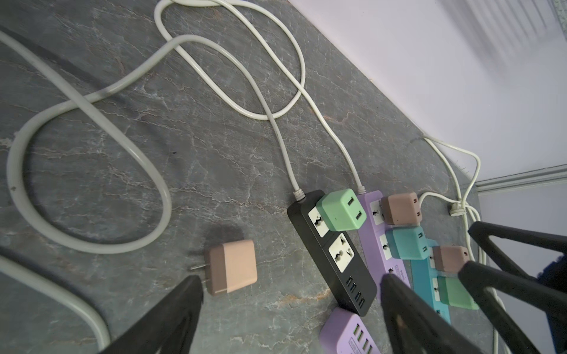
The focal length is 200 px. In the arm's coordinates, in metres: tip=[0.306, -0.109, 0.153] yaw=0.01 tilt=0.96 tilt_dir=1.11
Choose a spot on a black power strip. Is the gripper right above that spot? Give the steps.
Black power strip: pixel (334, 254)
Going straight down, the gripper lands at: (219, 271)
Error right in the image ≈ 0.142 m
Error up in the image ≈ 0.012 m
Image right, in the arm's axes = (cos(yaw), sin(yaw)) = (cos(0.01), sin(0.01)) = (1.000, 0.010)
Image up, in the arm's axes = (-sin(yaw), cos(yaw)) = (-0.010, 1.000)
Move = error right × image right + error up × image up = 0.142 × (1.000, 0.010) + 0.012 × (-0.010, 1.000) = (0.142, 0.013) m
New position = tip + move = (0.306, -0.109) + (0.142, 0.013) = (0.448, -0.096) m
Distance to move = √(0.142² + 0.013²) = 0.143 m
Lined up (within 0.02 m)? 0.143 ≥ 0.02, so no
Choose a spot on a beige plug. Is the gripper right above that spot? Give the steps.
Beige plug: pixel (233, 266)
Going straight down, the gripper lands at: (219, 271)
Error right in the image ≈ 0.013 m
Error up in the image ≈ 0.004 m
Image right, in the arm's axes = (cos(yaw), sin(yaw)) = (cos(0.01), sin(0.01)) = (1.000, 0.010)
Image up, in the arm's axes = (-sin(yaw), cos(yaw)) = (-0.010, 1.000)
Move = error right × image right + error up × image up = 0.013 × (1.000, 0.010) + 0.004 × (-0.010, 1.000) = (0.013, 0.004) m
New position = tip + move = (0.306, -0.109) + (0.013, 0.004) = (0.319, -0.105) m
Distance to move = √(0.013² + 0.004²) = 0.014 m
Lined up (within 0.02 m)? 0.014 < 0.02, so yes
